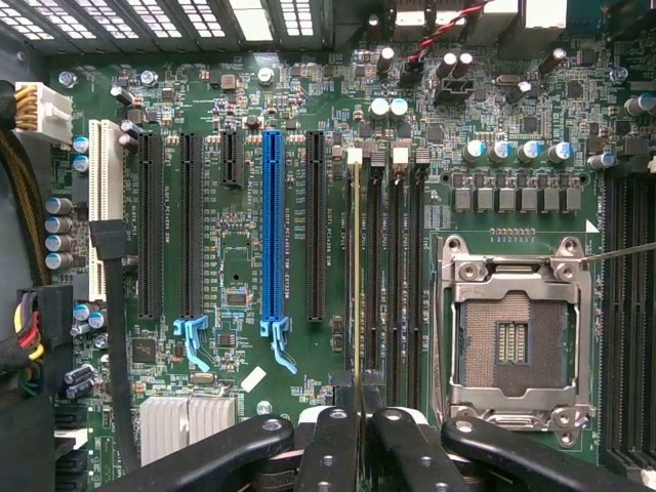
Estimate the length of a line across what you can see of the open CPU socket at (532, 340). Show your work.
Real size ≈ 6.8 cm
Endpoints: (451, 342), (590, 340)
Size in pixels = √((590 − 451)² + (342 − 340)²) = 139 px
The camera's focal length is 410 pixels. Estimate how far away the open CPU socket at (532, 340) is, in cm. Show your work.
Distance = focal length × real size ÷ size in pixels = 410 × 6.8 ÷ 139 = 20.1 cm
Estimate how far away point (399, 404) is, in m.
0.195
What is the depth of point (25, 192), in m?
0.188
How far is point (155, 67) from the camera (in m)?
0.200
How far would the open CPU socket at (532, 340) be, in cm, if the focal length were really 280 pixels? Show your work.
Distance = focal length × real size ÷ size in pixels = 280 × 6.8 ÷ 139 = 13.7 cm
